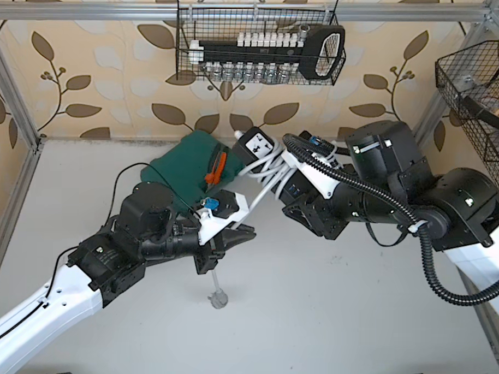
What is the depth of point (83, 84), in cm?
111.9
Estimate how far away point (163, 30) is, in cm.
99.0
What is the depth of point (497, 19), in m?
0.894
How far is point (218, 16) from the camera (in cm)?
93.5
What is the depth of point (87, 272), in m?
0.512
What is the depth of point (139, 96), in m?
1.140
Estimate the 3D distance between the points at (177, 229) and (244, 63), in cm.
45.1
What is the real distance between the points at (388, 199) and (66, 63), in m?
0.919
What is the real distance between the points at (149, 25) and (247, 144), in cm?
51.8
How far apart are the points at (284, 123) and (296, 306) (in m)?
0.556
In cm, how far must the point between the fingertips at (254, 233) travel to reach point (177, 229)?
14.0
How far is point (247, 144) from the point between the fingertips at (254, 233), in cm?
14.8
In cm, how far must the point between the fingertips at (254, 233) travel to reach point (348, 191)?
18.4
